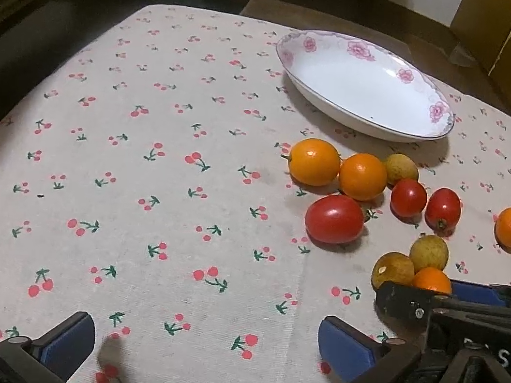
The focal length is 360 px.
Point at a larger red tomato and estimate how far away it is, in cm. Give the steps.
Location: (335, 217)
Endpoints: (334, 195), (334, 243)
Apparent size = 243 - 195 = 48 px
Physical size ~ 2.9 cm
Distance = focal length * physical size / apparent size = 360 * 2.9 / 48 = 21.8 cm
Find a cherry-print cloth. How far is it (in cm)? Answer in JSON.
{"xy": [136, 195], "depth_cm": 22.8}
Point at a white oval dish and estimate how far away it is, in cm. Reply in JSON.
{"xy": [356, 81], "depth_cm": 34.0}
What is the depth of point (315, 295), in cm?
20.3
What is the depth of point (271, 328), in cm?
18.9
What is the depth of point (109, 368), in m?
0.166
